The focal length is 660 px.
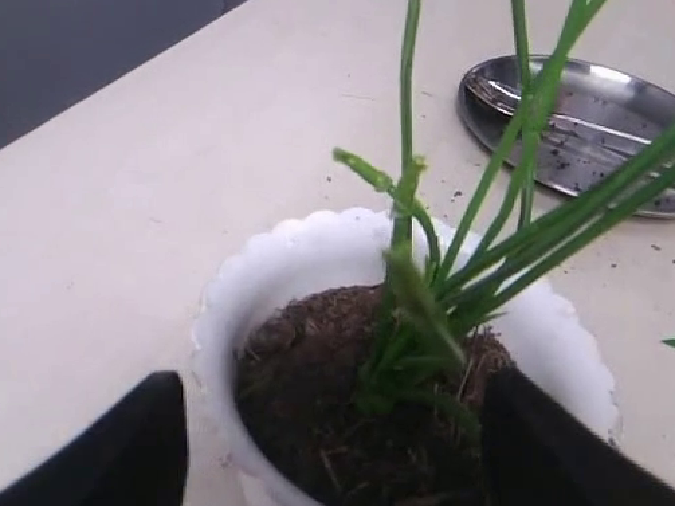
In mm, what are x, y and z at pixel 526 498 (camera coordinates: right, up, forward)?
(28, -36, 98)

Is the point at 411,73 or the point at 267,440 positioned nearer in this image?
the point at 267,440

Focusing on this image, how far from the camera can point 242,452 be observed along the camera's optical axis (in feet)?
0.547

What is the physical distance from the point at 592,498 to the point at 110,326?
24.8cm

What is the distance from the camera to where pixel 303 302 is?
0.234 meters

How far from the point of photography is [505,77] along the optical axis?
1.580 feet

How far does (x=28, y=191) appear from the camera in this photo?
342 millimetres

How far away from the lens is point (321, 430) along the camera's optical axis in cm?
20.3

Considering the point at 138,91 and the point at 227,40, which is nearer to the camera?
the point at 138,91

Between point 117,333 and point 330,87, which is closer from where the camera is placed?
point 117,333

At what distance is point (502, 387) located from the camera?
0.108 meters

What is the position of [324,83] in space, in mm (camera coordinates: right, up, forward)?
(-10, 121, 471)

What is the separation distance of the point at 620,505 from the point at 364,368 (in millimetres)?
139

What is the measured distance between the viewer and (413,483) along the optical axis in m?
0.195

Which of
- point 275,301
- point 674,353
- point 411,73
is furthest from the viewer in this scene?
point 411,73

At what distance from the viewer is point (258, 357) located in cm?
21.1

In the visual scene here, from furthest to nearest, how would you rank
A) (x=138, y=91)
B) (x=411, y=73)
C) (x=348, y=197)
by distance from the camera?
(x=411, y=73), (x=138, y=91), (x=348, y=197)

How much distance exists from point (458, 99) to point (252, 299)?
301 mm

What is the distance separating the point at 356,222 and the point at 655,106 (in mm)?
364

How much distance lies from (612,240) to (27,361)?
1.036 ft

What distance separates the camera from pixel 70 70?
0.801 meters

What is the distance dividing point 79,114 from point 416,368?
0.956ft

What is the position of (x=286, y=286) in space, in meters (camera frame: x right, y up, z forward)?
(-0.018, -0.012, 0.227)
